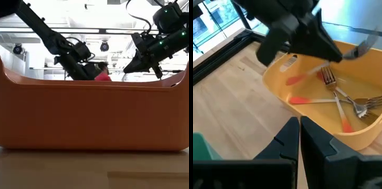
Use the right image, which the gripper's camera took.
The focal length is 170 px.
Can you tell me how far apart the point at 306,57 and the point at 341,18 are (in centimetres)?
225.3

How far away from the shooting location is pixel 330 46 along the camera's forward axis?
24.0 cm

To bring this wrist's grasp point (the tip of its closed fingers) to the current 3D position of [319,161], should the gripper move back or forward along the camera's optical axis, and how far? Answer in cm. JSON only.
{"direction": "back", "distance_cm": 4.5}

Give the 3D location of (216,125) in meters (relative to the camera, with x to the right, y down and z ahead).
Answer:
(-0.163, 0.072, 0.384)

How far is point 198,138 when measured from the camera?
10.91 inches

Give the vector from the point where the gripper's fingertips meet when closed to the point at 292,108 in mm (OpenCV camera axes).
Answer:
(1, 4, 163)

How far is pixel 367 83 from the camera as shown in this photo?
302 millimetres

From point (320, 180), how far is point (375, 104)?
0.248 metres

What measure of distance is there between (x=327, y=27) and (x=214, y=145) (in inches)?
88.53

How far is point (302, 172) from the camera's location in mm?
253

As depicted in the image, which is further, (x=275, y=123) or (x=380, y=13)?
(x=380, y=13)

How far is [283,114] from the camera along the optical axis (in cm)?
34.1

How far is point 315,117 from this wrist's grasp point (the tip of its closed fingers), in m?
0.205

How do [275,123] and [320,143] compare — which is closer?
[320,143]

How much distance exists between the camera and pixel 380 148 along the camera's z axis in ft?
0.789

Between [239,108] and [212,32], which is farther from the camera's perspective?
[212,32]

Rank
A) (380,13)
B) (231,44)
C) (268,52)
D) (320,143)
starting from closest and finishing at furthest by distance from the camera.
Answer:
(320,143) → (268,52) → (231,44) → (380,13)

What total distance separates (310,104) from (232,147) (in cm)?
17.3

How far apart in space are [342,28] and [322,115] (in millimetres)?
2083

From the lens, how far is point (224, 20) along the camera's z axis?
3251 mm

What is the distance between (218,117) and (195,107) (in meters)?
0.105

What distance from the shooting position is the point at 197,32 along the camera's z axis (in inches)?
126.14

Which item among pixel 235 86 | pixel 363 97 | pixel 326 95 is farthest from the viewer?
pixel 235 86

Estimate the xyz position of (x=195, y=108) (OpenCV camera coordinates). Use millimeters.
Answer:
(-252, 40, 456)

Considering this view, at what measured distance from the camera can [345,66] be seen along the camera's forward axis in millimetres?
323

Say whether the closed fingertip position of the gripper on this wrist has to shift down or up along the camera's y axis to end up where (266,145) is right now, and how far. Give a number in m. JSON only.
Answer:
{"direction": "down", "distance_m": 0.074}

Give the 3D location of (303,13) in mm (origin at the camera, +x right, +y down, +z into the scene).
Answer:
(20, -103, 219)
